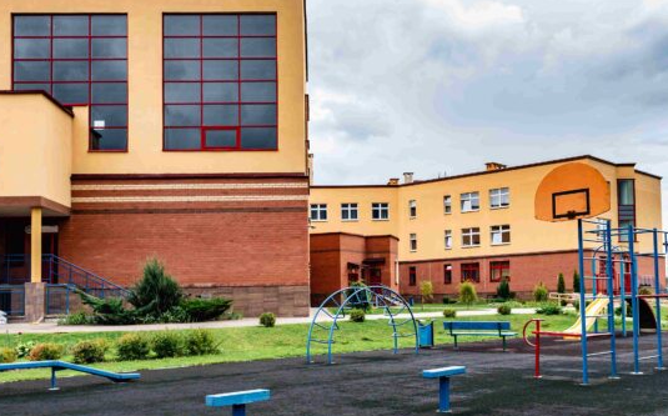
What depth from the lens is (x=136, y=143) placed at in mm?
33546

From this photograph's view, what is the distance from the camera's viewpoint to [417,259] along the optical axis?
2537 inches

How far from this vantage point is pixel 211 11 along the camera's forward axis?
114 ft

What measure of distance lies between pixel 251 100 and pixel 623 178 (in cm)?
3325

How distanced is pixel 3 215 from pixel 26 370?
17.7 m

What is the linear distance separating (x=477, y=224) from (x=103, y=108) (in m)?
33.6

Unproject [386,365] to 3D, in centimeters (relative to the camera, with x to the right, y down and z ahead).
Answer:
(115, 344, 1685)

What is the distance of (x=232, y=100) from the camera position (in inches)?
1361

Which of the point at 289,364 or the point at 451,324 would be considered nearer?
the point at 289,364

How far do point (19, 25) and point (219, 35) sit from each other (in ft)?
28.8

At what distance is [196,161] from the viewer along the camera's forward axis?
33555 mm

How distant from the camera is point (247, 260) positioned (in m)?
33.0

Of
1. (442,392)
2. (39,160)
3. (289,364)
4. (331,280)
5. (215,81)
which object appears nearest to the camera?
(442,392)

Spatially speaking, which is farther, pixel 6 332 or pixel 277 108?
pixel 277 108

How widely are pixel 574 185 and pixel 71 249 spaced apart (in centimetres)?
2423

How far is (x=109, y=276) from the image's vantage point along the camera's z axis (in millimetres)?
32648

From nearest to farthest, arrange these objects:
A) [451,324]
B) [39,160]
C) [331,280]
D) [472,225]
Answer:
[451,324]
[39,160]
[331,280]
[472,225]

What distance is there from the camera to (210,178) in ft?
109

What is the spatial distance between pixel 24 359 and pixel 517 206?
1752 inches

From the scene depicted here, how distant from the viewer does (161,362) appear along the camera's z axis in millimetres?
17536

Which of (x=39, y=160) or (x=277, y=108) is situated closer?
(x=39, y=160)

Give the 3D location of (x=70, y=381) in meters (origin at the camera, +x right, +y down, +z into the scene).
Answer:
(-4.87, 3.21, 14.33)

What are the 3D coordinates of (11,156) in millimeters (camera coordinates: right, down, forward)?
(-12094, -1922, 29093)
